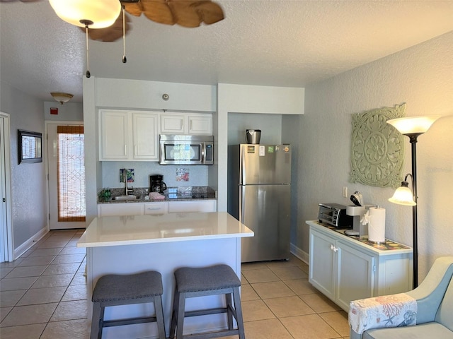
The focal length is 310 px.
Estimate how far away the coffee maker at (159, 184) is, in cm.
458.2
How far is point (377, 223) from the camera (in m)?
2.58
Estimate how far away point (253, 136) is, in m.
4.20
